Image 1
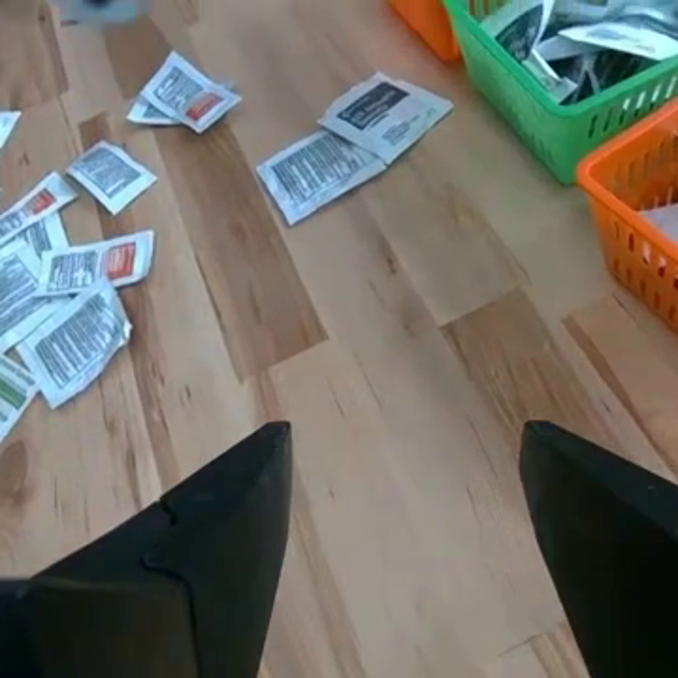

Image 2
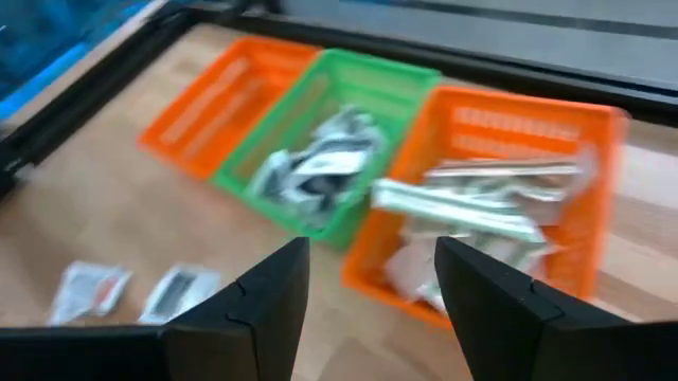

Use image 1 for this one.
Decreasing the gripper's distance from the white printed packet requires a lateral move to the left.
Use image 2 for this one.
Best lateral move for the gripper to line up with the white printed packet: left.
